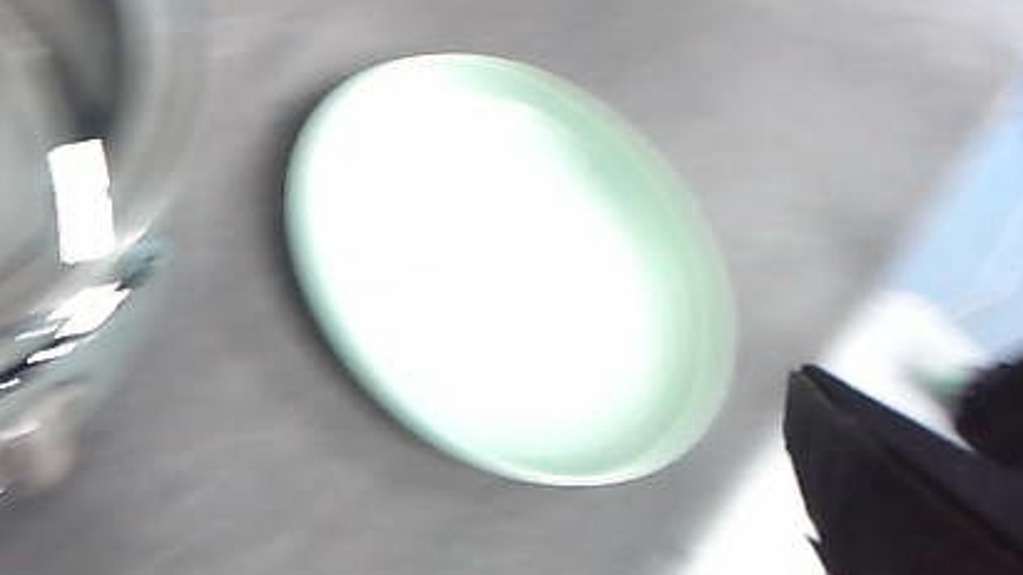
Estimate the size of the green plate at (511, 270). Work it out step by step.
Actual size ≈ 21.7 cm
Opposite edges: (332, 92), (688, 448)
Size in the image = √((688 − 332)² + (448 − 92)²) = 503 px
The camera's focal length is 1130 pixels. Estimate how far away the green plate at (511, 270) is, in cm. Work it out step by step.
Distance = focal length × actual size / size in the image = 1130 × 21.7 / 503 = 48.7 cm
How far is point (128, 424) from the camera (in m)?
0.398
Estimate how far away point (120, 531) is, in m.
0.378
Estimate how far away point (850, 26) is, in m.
0.726
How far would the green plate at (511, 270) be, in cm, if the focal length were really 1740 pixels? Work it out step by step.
Distance = focal length × actual size / size in the image = 1740 × 21.7 / 503 = 75.1 cm
